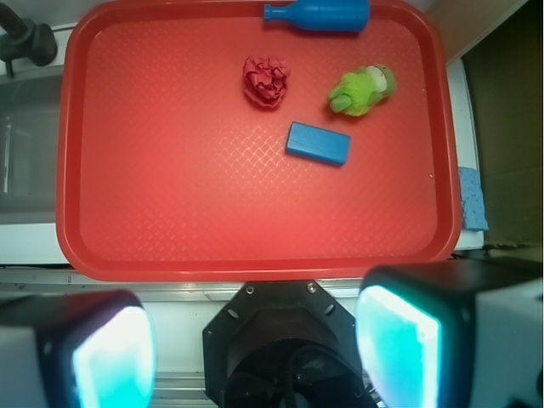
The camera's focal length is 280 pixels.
Does a leftward nudge carry the green animal at pixel (363, 89) away from the centre or toward the centre of the image? toward the centre
If the red tray at pixel (171, 239) were knocked straight sideways toward the closer of the photo's left and right edges, which edge would it head for, right or left? left
With the gripper at the image centre, which of its sides is less likely to bump the red tray at pixel (171, 239), left or right? right
